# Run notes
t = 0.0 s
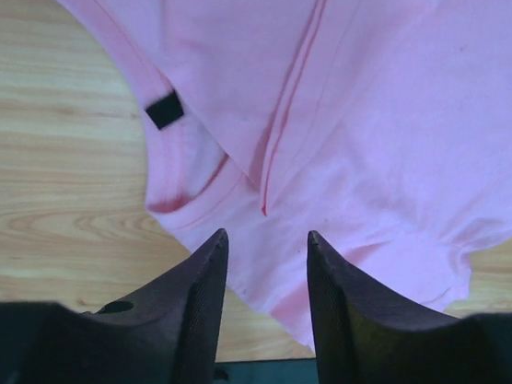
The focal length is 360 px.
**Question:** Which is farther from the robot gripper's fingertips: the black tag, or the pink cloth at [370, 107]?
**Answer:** pink cloth

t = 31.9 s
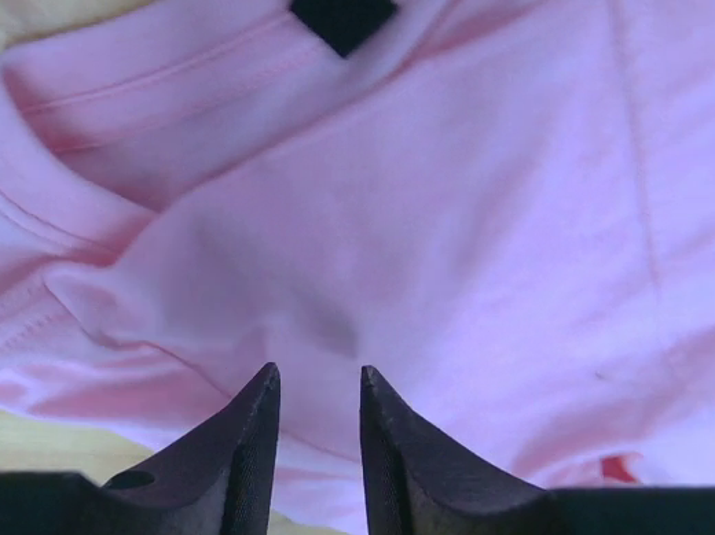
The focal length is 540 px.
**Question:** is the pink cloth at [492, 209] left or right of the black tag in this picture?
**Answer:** right

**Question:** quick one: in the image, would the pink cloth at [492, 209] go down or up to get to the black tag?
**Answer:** up

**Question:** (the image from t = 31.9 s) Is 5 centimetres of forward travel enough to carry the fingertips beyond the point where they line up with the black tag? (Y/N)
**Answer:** Y

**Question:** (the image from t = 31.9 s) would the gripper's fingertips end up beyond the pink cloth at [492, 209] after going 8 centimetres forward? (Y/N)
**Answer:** Y

